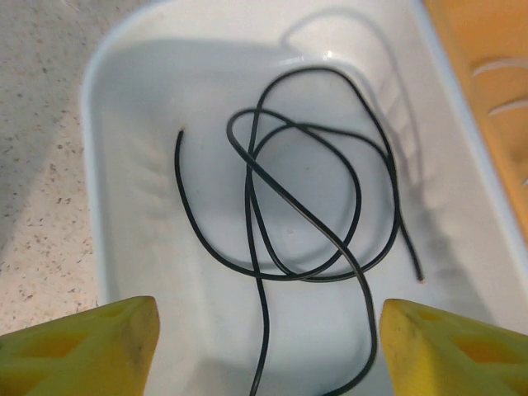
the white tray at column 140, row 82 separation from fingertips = 5.8in.
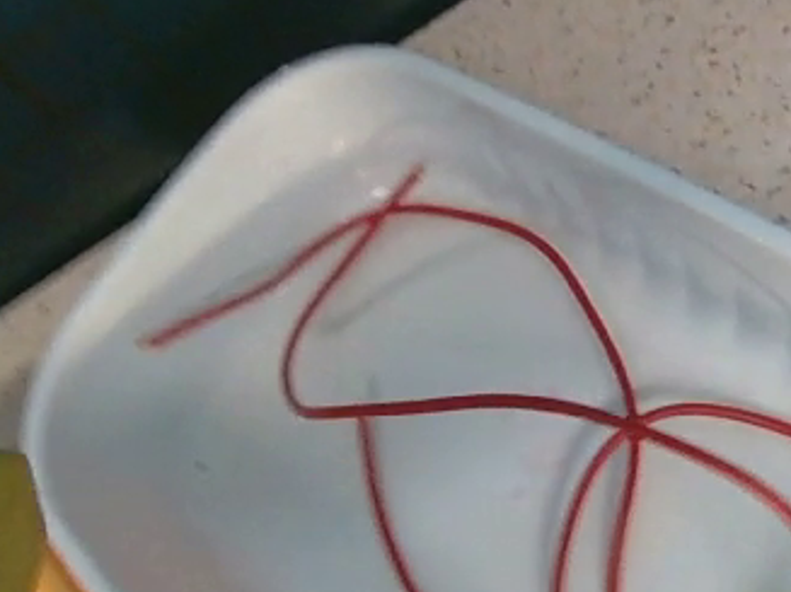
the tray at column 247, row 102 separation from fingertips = 8.2in.
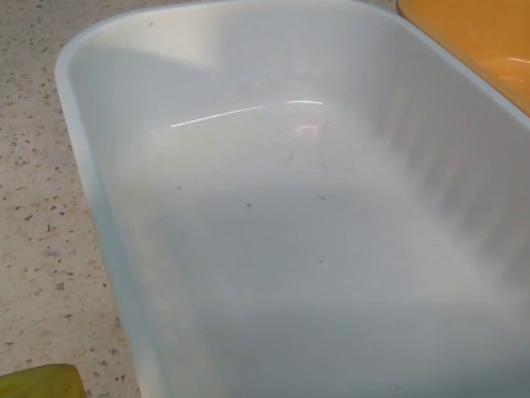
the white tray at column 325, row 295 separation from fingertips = 4.2in.
